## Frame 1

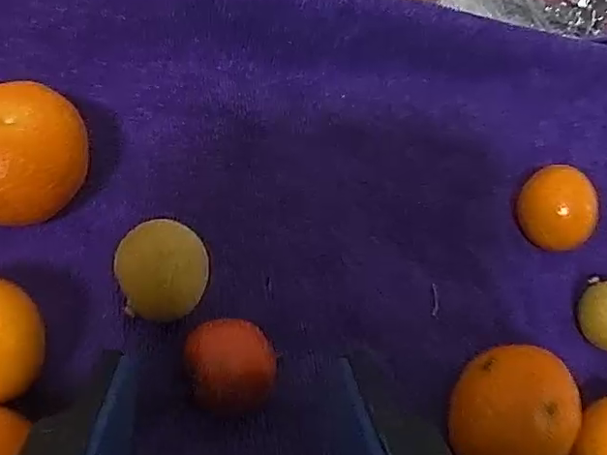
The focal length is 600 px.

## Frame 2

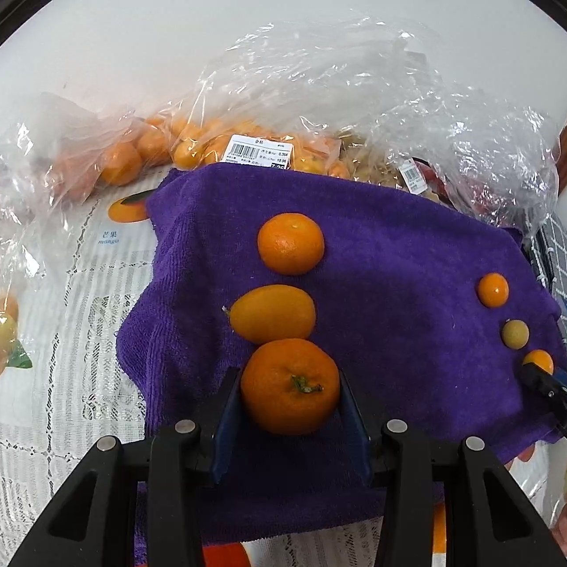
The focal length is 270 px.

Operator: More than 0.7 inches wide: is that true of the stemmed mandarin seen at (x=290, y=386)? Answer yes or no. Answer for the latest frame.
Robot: Yes.
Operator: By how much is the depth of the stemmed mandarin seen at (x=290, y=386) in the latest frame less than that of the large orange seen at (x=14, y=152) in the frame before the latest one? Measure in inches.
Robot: 1.7
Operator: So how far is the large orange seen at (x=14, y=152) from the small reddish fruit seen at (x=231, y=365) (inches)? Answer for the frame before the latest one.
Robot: 3.0
